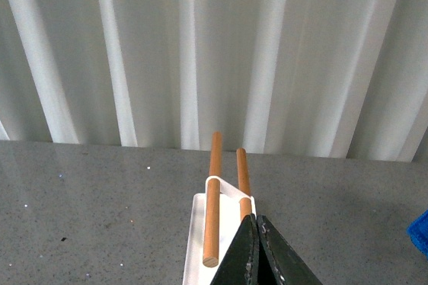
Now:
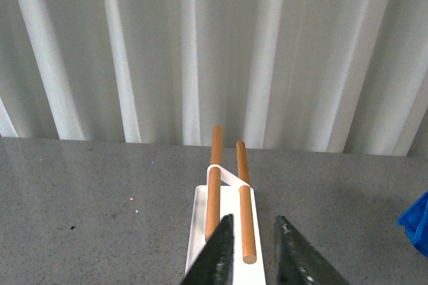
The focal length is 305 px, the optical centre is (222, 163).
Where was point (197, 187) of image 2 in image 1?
[195, 196]
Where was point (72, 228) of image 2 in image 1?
[63, 239]
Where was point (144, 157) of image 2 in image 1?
[140, 162]
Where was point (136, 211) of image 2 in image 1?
[131, 221]
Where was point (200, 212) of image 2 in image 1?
[198, 223]
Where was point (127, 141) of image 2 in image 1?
[123, 145]
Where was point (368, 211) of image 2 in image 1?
[374, 221]
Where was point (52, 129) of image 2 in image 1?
[45, 131]
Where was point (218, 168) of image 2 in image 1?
[217, 180]
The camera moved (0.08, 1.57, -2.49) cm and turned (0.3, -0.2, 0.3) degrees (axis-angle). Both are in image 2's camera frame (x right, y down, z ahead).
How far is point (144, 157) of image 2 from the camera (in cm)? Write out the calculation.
Match in image 1: (140, 162)
Lens distortion: small
Corrected for the turn = (140, 162) rotated by (-0.3, 0.2, -0.3) degrees = (141, 164)
Shift in y = 164 - 157 = 7 px, too small to triangulate
Depth ≈ 67.5 cm
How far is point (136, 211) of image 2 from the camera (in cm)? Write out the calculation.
Match in image 1: (131, 221)
Lens distortion: small
Corrected for the turn = (131, 221) rotated by (-0.3, 0.2, -0.3) degrees = (132, 223)
Shift in y = 223 - 211 = 12 px
Pixels from centre = 223 - 163 = 60 px
Depth = (focal length × move down - pixels from centre × move ahead) / shift = (305 × 1.57 - 60 × (-2.49)) / 12 = (478.85 - (-149.4)) / 12 = 628.25 / 12 = 52.4 cm
